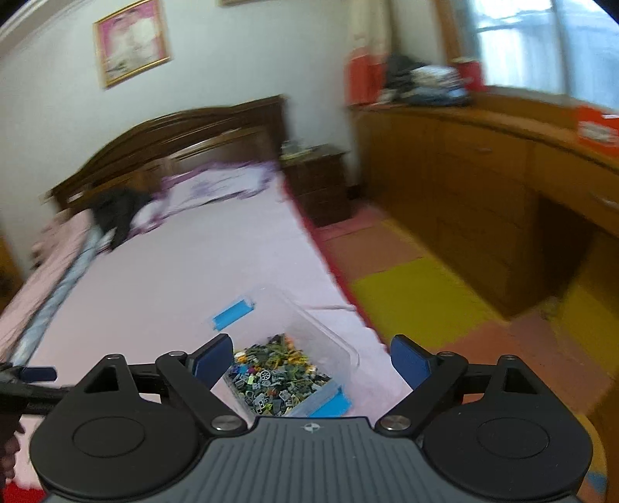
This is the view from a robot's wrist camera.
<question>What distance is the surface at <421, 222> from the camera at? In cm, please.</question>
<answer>About 162 centimetres.</answer>
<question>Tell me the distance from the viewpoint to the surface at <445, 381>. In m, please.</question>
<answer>0.07 metres.</answer>
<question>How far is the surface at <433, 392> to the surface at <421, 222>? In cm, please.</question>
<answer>Best guess: 169 centimetres.</answer>
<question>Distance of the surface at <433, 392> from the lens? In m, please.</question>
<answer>About 0.07 metres.</answer>
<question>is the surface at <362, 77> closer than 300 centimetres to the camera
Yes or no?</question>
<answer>Yes.</answer>
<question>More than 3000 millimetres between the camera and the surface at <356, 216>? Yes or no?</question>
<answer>No.</answer>
